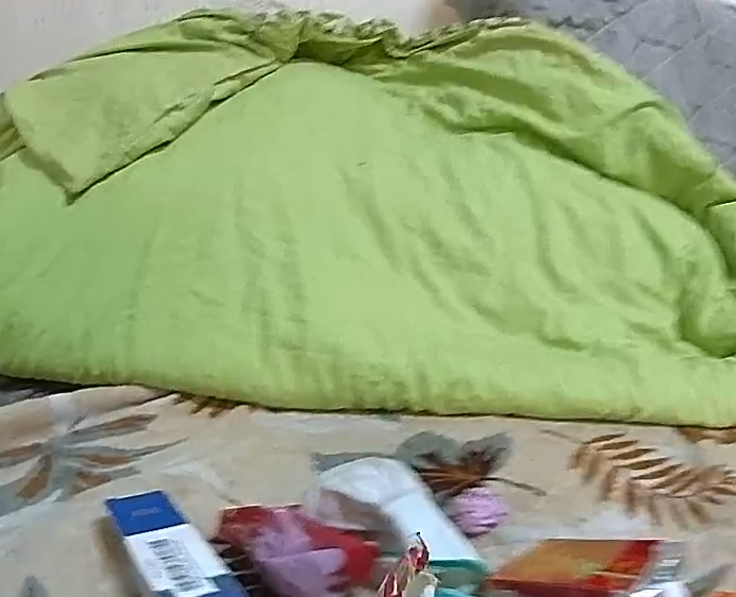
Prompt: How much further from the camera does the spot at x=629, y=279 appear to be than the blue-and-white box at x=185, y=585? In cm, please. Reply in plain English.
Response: By about 43.1 centimetres.

